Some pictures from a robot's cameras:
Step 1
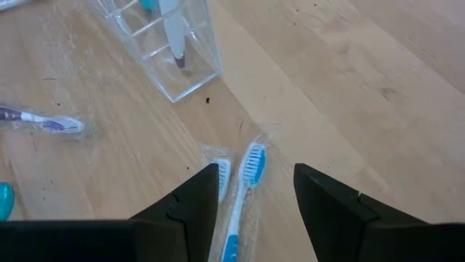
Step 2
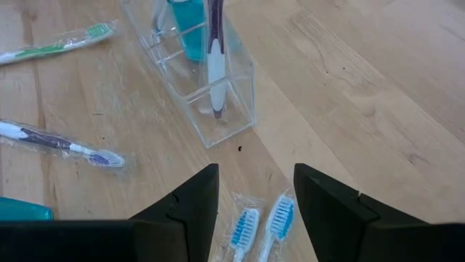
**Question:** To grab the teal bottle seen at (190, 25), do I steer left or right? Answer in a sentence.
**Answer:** Aligning the TCP with the teal bottle seen at (190, 25) requires a shift to the left.

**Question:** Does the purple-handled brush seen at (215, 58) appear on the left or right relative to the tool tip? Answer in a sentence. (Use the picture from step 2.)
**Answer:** To center on the purple-handled brush seen at (215, 58), the arm must translate left.

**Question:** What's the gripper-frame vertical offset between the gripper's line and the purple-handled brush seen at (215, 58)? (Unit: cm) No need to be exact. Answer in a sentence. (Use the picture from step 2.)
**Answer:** In the end effector frame, the vertical misalignment between the approach axis and the purple-handled brush seen at (215, 58) is 4 cm up.

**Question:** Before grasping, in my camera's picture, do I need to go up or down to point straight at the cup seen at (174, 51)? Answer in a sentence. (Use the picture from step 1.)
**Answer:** For the jaws to point directly at the cup seen at (174, 51), the camera frame direction is up.

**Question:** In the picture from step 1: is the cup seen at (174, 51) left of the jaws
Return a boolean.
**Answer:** true

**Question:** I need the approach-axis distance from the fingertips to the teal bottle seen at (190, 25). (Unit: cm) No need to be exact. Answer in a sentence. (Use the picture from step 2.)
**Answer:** Along the tool axis, the teal bottle seen at (190, 25) sits beyond the tool tip by 15 cm.

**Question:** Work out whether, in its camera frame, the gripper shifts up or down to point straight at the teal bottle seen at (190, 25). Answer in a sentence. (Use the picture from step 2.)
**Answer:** Aiming the end effector at the teal bottle seen at (190, 25) requires, in the camera image, a move up.

